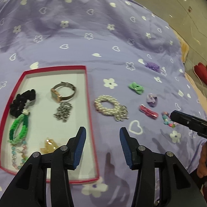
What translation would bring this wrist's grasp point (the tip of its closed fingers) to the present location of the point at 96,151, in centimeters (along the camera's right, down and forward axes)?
(-1.1, 5.2, 3.6)

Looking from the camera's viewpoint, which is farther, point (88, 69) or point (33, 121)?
point (88, 69)

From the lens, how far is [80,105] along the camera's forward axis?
0.734ft

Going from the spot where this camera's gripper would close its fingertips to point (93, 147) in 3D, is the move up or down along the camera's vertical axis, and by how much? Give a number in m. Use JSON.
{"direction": "down", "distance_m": 0.036}

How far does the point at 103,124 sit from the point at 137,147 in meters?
0.13

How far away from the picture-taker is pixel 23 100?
0.581ft

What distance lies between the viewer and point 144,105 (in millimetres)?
271

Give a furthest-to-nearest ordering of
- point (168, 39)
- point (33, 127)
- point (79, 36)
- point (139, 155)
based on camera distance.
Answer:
point (168, 39) → point (79, 36) → point (33, 127) → point (139, 155)

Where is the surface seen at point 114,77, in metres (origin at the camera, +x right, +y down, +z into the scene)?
(0.037, -0.087, 0.314)

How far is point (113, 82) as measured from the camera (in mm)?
298

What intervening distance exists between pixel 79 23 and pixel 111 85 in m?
0.37

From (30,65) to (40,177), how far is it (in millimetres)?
380

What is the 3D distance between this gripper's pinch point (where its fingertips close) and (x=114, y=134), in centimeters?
7.9

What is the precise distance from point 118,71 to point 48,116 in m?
0.27

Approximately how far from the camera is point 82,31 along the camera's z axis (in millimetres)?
381

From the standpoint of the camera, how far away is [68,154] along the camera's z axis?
72mm

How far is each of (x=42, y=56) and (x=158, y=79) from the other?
49.8cm

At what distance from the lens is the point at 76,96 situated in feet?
0.78

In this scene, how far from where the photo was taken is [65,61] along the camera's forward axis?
12.07 inches

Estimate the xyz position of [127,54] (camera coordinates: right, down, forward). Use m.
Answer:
(0.122, -0.242, 0.438)

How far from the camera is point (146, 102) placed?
11.18 inches

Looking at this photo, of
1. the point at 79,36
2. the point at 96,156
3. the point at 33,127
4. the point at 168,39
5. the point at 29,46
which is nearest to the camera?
the point at 96,156

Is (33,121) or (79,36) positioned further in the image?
(79,36)

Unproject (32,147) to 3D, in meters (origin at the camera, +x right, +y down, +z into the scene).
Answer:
(-0.141, 0.088, 0.143)

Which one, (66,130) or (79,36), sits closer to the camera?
(66,130)

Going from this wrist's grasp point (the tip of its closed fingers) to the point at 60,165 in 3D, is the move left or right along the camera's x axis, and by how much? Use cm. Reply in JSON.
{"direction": "left", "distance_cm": 2.9}

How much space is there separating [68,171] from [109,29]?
604 millimetres
